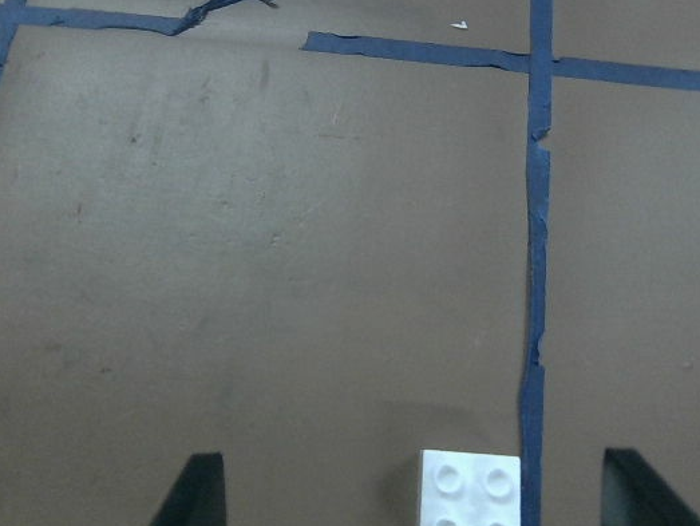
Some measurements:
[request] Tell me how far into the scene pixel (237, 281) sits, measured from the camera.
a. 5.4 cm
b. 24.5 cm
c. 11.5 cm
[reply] b. 24.5 cm
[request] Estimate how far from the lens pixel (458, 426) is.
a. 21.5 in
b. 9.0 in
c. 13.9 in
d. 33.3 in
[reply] b. 9.0 in
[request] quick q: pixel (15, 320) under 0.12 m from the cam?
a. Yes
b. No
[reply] b. No
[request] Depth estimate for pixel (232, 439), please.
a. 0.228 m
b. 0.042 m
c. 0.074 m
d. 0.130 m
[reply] a. 0.228 m
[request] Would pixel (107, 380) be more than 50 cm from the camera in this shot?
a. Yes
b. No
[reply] b. No
